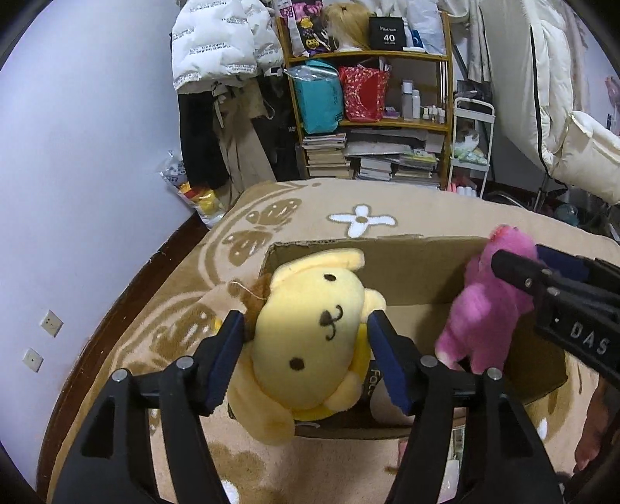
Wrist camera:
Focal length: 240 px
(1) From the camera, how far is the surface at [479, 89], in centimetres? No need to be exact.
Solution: 59 centimetres
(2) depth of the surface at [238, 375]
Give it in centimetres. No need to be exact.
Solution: 11 centimetres
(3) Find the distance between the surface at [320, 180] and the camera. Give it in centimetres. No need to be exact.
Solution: 54 centimetres
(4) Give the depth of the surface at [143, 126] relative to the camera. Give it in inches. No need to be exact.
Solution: 31 inches
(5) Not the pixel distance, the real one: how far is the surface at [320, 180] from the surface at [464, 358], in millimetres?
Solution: 472 millimetres
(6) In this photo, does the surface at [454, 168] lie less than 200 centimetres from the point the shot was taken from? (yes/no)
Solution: yes
